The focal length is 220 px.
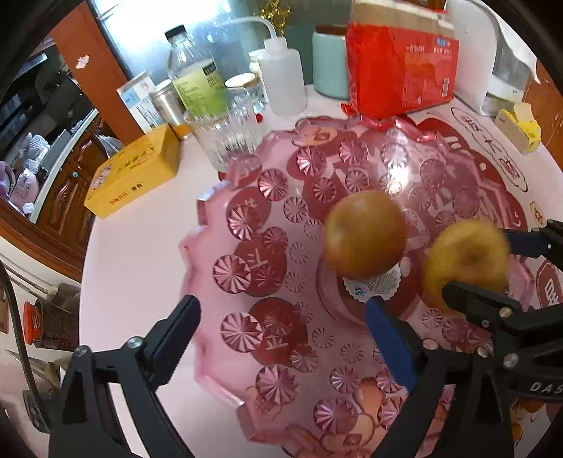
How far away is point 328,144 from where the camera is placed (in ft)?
0.614

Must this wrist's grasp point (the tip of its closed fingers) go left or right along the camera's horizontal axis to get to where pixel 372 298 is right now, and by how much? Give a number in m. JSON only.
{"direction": "right", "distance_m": 0.050}

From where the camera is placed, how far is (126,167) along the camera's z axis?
0.256m

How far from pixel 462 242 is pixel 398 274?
0.258 feet

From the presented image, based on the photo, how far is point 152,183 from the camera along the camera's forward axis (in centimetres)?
27.6

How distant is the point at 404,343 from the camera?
6.8 centimetres

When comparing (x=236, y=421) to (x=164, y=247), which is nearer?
(x=236, y=421)

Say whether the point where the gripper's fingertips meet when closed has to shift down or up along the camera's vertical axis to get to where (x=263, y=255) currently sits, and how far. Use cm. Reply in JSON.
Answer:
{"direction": "up", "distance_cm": 2.1}

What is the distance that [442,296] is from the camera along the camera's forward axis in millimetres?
102

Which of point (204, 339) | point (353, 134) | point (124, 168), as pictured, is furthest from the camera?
point (124, 168)

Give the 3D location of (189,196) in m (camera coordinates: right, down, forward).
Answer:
(-0.118, -0.055, 0.261)

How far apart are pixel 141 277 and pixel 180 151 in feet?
0.703

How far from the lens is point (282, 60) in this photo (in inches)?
8.94

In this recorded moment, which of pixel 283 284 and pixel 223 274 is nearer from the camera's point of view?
pixel 223 274

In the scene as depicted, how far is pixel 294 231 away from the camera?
0.194 metres

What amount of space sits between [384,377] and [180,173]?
0.339m

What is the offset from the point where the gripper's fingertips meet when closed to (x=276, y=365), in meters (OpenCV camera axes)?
(-0.002, 0.048, -0.006)

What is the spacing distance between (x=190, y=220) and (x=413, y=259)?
0.244 meters

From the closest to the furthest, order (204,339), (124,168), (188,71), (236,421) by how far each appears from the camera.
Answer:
(204,339) < (236,421) < (188,71) < (124,168)

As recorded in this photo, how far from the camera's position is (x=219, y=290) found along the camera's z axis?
0.465 ft

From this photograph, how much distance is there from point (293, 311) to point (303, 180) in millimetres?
116

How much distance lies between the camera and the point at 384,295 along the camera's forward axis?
16.3cm

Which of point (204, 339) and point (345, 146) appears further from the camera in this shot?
point (345, 146)

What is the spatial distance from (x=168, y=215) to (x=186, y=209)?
0.094 feet

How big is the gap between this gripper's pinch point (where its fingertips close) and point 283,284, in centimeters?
4.6

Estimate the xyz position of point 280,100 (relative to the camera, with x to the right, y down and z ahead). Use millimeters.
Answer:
(0, -213, 287)

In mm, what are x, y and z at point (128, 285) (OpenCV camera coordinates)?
(-189, 58, 218)
